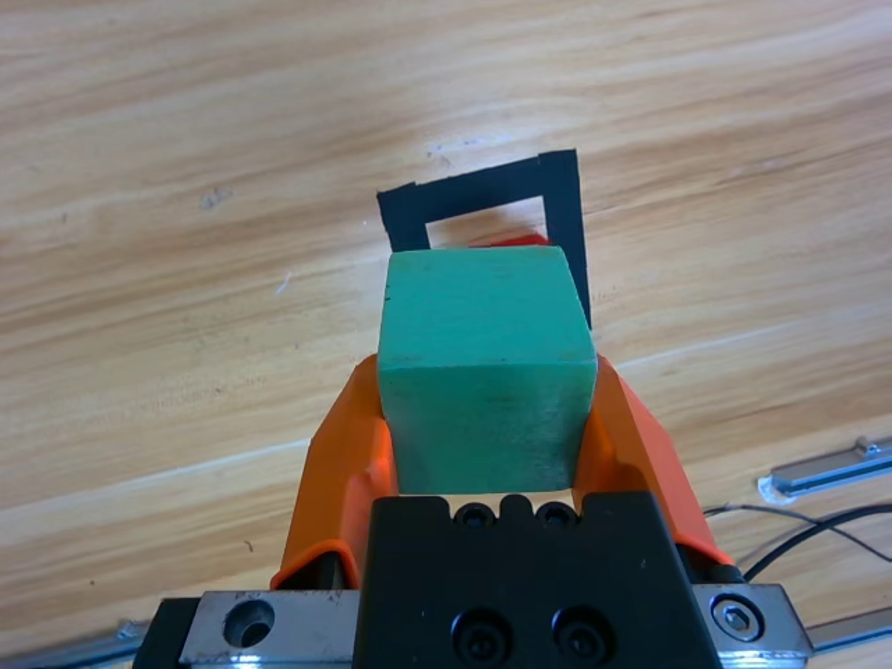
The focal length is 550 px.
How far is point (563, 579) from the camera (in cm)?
6.4
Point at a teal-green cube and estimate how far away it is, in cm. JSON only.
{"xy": [488, 361], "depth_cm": 10.1}
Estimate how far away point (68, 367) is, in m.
0.291
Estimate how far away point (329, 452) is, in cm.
10.1
